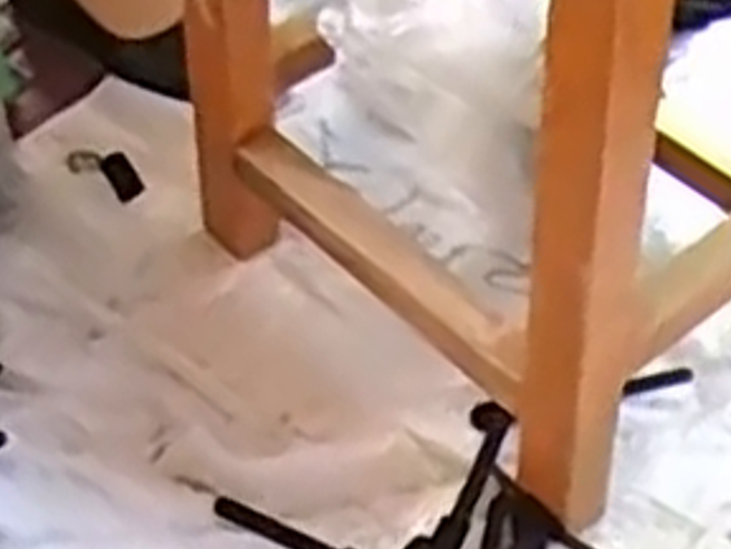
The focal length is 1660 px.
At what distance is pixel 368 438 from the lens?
90.4 cm

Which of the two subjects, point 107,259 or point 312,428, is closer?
point 312,428

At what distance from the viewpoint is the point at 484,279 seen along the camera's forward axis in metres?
0.977

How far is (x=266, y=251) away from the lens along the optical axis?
1008 mm

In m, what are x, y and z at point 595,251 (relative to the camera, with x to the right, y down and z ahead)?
(0.100, -0.010, 0.719)

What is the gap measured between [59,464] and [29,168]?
0.234 m

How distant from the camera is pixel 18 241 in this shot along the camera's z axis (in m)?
1.012

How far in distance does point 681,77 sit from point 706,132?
4.2 centimetres

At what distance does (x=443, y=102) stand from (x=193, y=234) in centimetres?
18.4

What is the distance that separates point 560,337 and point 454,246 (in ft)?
0.816

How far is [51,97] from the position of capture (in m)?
1.123

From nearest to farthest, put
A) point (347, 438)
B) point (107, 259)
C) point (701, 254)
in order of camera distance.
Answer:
1. point (701, 254)
2. point (347, 438)
3. point (107, 259)

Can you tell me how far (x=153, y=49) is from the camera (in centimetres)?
110.7

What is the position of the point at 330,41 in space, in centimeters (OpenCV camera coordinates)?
(-2.0, -13.1, 93.4)

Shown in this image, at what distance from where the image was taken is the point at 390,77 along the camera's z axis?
0.938 meters

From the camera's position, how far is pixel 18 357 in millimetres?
952

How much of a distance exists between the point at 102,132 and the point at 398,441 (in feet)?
1.024

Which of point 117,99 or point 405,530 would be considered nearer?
point 405,530

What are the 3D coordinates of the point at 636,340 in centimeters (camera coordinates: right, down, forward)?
(12.8, 3.1, 78.4)

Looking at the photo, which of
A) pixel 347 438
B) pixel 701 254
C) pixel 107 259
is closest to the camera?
pixel 701 254

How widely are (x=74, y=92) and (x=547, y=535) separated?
473 mm

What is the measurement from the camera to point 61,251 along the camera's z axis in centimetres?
101.0
